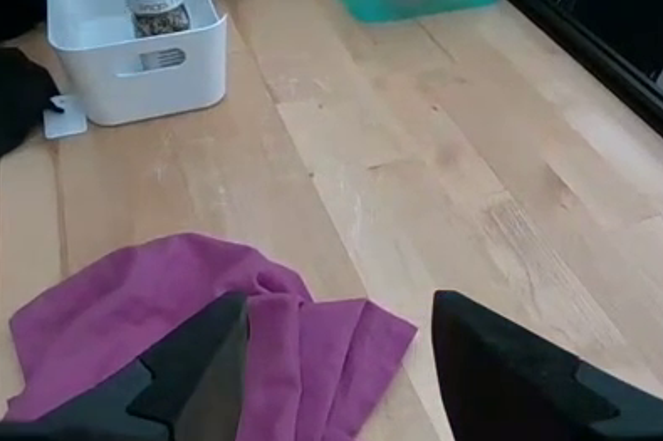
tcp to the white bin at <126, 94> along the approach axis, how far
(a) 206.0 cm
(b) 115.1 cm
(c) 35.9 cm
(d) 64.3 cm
c
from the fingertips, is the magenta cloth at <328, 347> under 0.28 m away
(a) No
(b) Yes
b
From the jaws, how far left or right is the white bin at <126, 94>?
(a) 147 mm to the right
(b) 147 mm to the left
b
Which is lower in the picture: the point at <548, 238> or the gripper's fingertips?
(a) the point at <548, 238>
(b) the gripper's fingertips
b
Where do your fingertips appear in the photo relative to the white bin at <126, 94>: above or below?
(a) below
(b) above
a
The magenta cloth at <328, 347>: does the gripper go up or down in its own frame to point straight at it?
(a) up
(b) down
b
